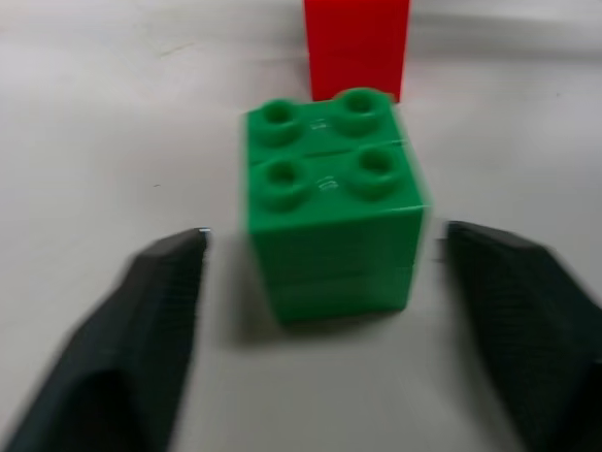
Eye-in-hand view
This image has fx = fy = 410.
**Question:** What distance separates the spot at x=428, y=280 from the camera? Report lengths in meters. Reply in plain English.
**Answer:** The camera is separated from the spot at x=428, y=280 by 0.099 meters.

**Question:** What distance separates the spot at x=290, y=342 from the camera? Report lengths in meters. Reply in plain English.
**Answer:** The camera is separated from the spot at x=290, y=342 by 0.094 meters.

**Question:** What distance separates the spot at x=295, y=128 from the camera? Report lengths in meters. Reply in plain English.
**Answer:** The camera is separated from the spot at x=295, y=128 by 0.086 meters.

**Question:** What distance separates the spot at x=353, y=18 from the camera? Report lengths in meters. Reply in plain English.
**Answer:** The camera is separated from the spot at x=353, y=18 by 0.119 meters.

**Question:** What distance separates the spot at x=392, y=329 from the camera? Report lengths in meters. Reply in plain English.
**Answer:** The camera is separated from the spot at x=392, y=329 by 0.093 meters.

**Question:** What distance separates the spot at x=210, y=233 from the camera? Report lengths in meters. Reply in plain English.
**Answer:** The camera is separated from the spot at x=210, y=233 by 0.113 meters.

